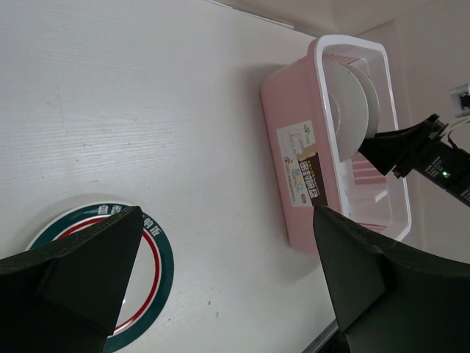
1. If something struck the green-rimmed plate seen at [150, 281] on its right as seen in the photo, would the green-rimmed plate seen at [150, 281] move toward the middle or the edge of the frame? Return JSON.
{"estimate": "the edge"}
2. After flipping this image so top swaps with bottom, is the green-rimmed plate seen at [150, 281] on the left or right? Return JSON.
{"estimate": "left"}
